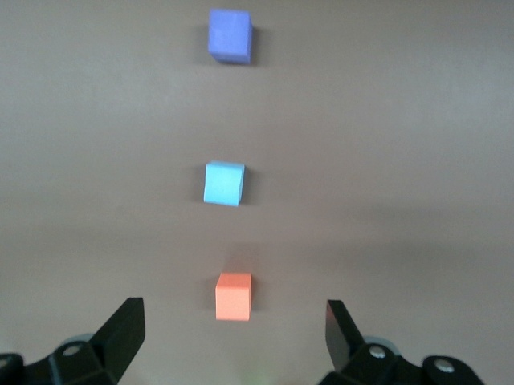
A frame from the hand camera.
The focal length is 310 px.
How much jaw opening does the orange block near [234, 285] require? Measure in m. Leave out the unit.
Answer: 0.062
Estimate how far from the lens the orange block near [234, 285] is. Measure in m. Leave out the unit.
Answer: 0.567
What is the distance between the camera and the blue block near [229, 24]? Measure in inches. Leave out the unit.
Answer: 18.3
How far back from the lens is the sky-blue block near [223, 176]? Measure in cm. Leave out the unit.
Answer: 50.6
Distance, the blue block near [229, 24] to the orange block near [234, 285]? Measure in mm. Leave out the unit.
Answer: 435
